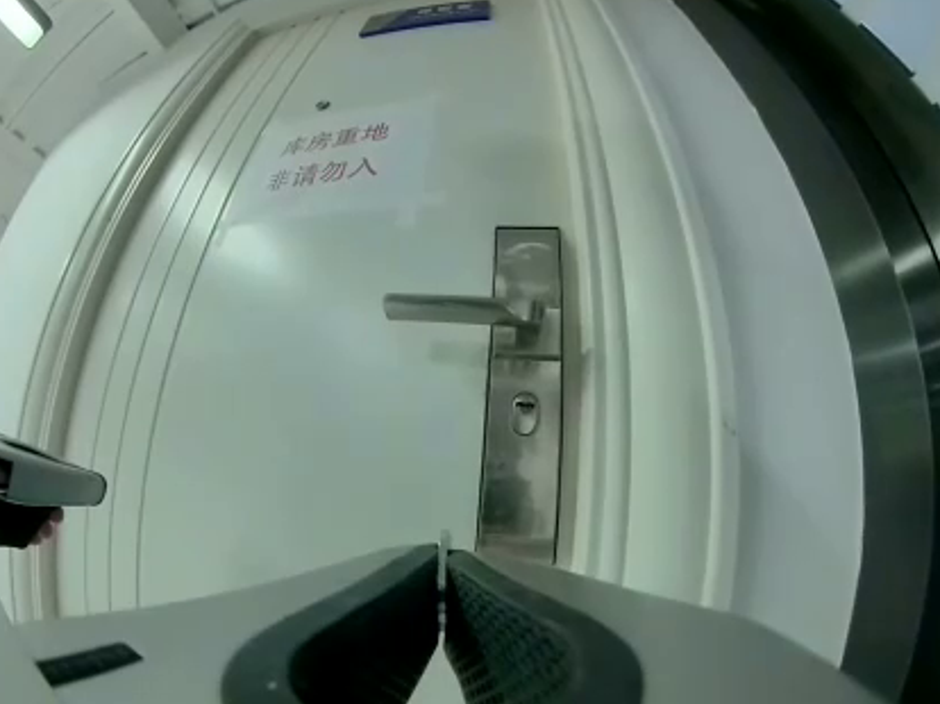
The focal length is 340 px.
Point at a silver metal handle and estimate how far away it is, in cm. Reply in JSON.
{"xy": [405, 309], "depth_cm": 28.3}
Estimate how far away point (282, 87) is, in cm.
55.4
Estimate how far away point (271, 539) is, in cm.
31.2
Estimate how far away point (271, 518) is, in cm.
31.8
